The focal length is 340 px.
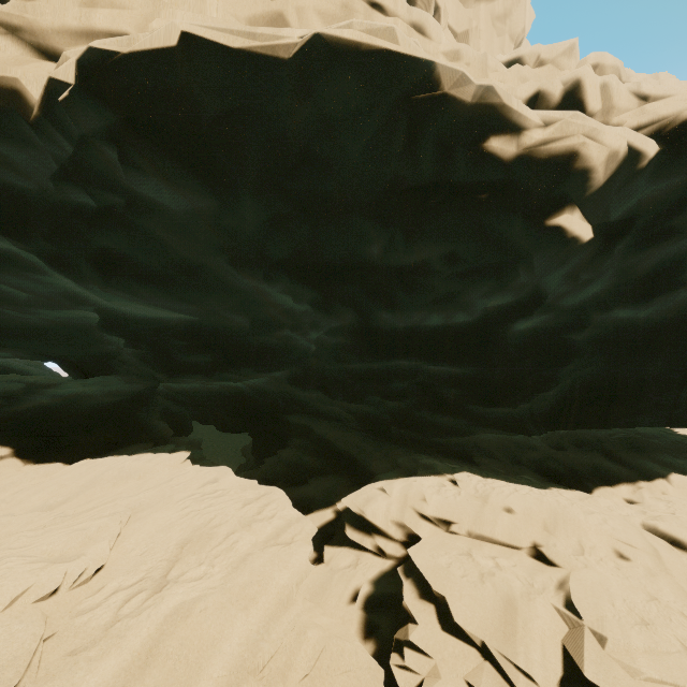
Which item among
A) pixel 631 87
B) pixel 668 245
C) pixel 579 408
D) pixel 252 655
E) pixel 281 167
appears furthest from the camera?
pixel 579 408

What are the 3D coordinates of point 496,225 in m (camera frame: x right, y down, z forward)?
(2.85, -2.19, 6.40)

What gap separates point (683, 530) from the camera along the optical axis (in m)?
7.20

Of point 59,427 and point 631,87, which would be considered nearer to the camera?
point 631,87

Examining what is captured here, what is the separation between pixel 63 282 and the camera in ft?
30.9

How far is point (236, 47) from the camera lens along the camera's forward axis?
4695mm

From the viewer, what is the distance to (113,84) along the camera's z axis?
4.83 meters

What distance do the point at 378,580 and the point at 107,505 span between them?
5014mm

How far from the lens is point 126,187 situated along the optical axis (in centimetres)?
618

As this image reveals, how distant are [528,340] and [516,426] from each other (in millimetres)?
2981

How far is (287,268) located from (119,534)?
5423mm

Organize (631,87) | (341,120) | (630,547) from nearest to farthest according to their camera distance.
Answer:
(341,120) < (630,547) < (631,87)

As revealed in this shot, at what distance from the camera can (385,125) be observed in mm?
5465

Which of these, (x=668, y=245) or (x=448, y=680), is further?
(x=668, y=245)

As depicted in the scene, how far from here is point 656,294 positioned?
8.77 m

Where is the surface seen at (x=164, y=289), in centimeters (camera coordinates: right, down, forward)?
(-439, -133, 843)

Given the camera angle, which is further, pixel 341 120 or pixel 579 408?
pixel 579 408

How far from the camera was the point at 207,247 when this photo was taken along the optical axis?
738 centimetres

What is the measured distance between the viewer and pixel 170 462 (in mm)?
7570

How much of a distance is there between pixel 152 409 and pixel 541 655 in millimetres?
12017

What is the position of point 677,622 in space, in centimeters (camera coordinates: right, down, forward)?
(467, 389, 480)

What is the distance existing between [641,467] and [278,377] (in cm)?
1280

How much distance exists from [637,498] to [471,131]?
1092cm
